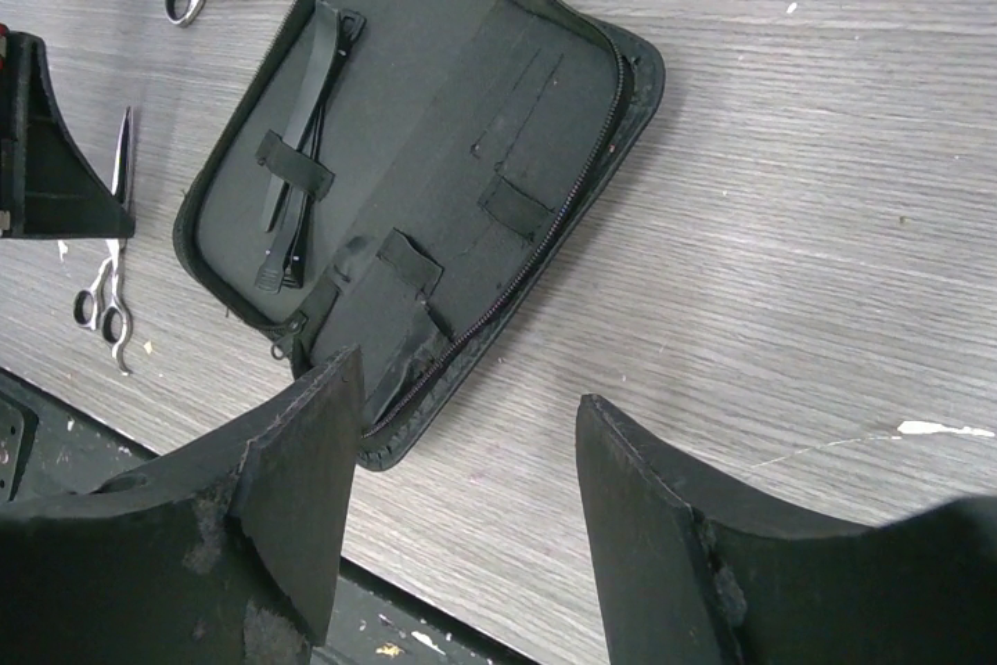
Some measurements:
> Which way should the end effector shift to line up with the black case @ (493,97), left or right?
right
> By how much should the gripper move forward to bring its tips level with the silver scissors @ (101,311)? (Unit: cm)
17.7 centimeters
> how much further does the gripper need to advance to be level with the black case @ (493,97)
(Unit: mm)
168 millimeters
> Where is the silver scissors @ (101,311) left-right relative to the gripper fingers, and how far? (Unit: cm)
left 24.2 centimeters
